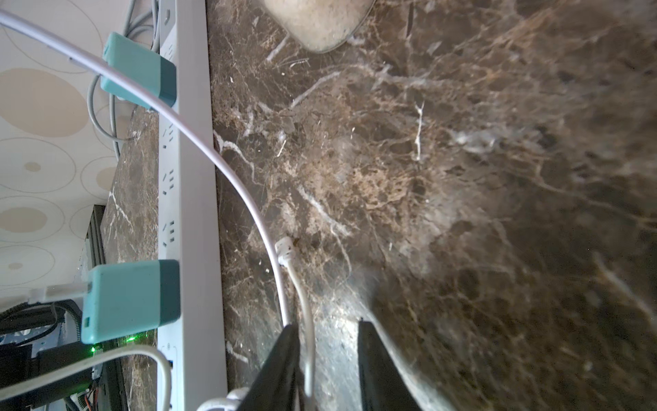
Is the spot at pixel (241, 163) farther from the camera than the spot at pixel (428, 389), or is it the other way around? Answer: the spot at pixel (241, 163)
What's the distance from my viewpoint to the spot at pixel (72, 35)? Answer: about 36.7 centimetres
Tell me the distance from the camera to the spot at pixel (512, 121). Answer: about 8.7 centimetres
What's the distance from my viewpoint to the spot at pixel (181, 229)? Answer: about 17.6 centimetres
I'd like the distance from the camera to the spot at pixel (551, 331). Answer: about 7.6 centimetres
